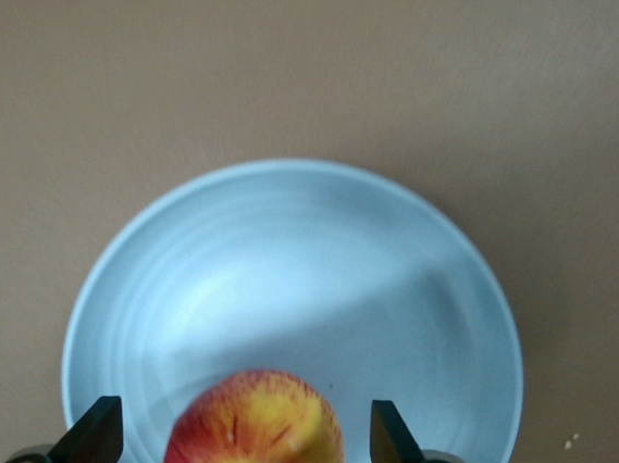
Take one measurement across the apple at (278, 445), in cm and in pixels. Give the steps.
Physical span ≈ 6.5 cm
Edge pixels: (168, 445), (342, 445)
Span in the image = 342 − 168 = 174 px
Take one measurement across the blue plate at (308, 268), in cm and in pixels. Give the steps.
Physical span ≈ 19.4 cm
Edge pixels: (66, 340), (517, 340)
Span in the image = 517 − 66 = 451 px
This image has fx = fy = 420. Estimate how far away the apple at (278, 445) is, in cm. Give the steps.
Distance = focal length × physical span ÷ span in the image = 420 × 6.5 ÷ 174 = 15.7 cm
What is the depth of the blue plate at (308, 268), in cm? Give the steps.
Distance = focal length × physical span ÷ span in the image = 420 × 19.4 ÷ 451 = 18.1 cm
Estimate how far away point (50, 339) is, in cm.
21.3
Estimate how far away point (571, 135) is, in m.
0.194
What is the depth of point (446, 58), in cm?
19.3
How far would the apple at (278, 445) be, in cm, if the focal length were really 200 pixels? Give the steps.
Distance = focal length × physical span ÷ span in the image = 200 × 6.5 ÷ 174 = 7.5 cm
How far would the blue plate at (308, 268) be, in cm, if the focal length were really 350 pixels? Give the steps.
Distance = focal length × physical span ÷ span in the image = 350 × 19.4 ÷ 451 = 15.1 cm
